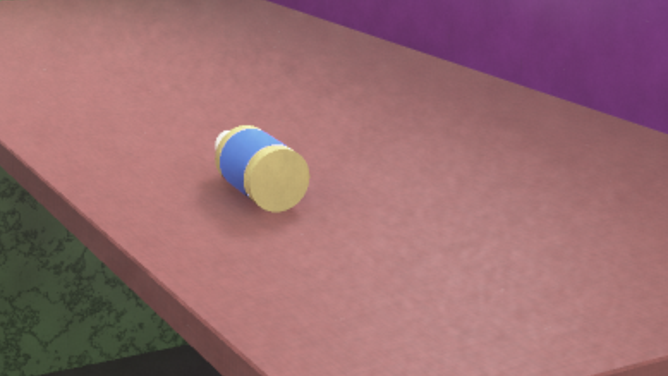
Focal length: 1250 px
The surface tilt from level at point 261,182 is 90 deg.
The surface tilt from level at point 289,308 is 0 deg.
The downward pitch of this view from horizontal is 18 deg.
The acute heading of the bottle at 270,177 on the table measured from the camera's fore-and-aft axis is 27 deg.
